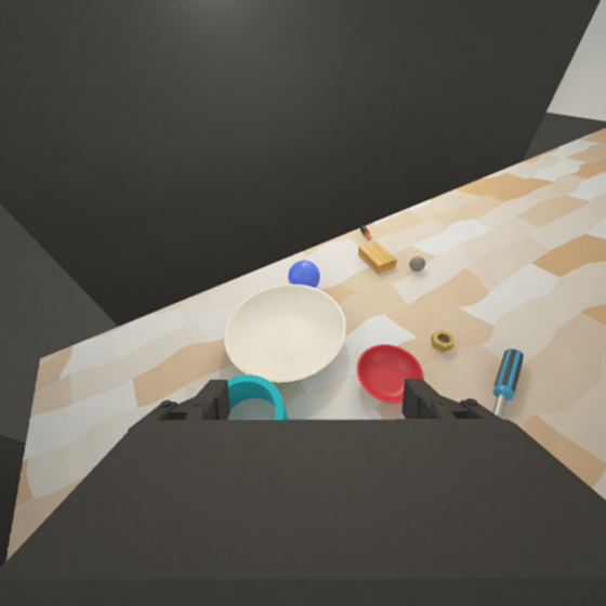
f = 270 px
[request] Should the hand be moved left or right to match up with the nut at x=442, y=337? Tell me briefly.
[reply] Right, as far as I can tell.
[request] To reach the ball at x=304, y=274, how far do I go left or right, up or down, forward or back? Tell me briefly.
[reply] Move the gripper 6 mm to the left, 40 mm up and 289 mm forward.
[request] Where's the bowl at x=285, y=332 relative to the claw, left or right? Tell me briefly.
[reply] Left!
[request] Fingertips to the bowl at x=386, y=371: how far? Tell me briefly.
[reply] The fingertips are 224 mm from the bowl at x=386, y=371.
